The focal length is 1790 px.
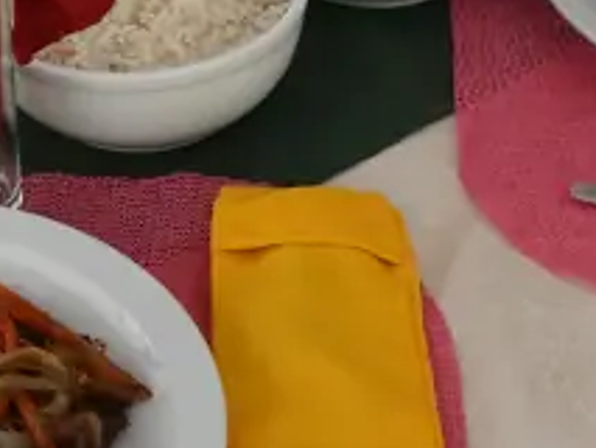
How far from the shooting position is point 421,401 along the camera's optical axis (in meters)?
0.67

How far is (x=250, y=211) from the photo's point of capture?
2.43 feet

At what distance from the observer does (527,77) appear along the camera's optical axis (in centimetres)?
87

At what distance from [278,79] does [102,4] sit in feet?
0.46

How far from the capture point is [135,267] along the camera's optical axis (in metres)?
0.68

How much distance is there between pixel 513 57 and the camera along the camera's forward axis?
880 mm

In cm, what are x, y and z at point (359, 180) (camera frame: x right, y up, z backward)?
(3, 2, -80)

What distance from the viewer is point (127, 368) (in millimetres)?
645

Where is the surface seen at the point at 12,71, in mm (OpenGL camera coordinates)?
(-119, 63, -735)

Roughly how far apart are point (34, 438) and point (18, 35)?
0.63ft

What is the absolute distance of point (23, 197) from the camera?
0.78 metres

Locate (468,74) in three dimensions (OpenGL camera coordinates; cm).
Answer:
(8, 7, -87)

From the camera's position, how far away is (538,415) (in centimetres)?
68

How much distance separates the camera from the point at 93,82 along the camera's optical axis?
29.3 inches
